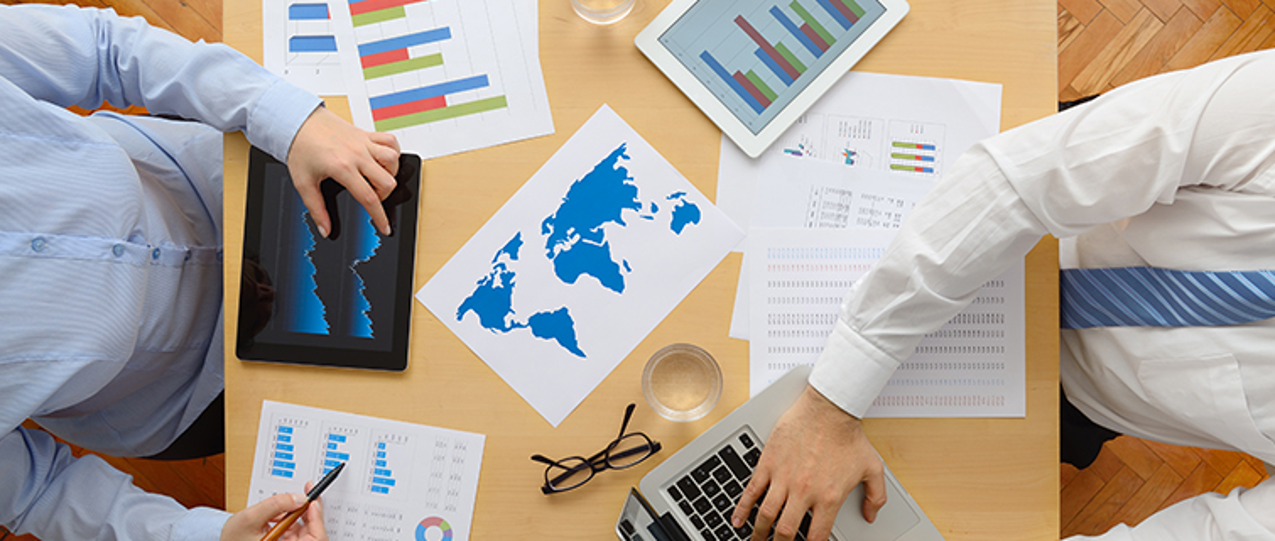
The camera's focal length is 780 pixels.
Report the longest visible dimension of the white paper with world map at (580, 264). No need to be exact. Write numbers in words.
Twenty-nine centimetres.
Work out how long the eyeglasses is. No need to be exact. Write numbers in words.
Fourteen centimetres.
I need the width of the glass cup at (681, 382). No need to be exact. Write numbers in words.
Nine centimetres.
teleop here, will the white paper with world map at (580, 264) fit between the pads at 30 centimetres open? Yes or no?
Yes.
